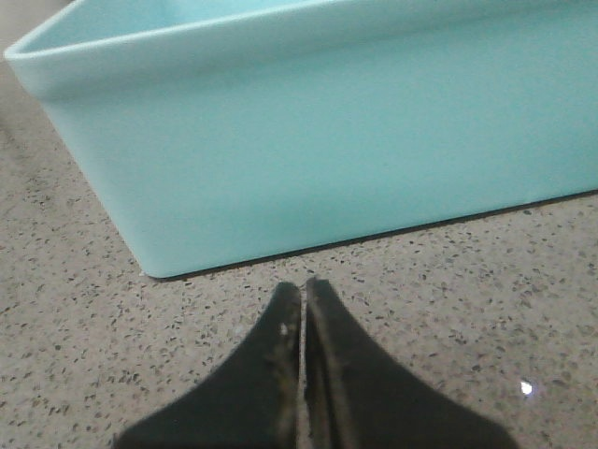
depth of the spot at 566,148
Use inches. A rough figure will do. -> The depth is 7 in.
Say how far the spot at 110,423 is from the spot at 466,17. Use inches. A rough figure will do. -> Looks like 7 in.
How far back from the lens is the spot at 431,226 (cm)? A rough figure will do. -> That's 21 cm.
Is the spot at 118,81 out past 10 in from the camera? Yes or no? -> No
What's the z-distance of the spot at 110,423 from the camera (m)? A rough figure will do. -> 0.15 m or so.
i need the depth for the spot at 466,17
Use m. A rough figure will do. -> Roughly 0.14 m from the viewpoint.
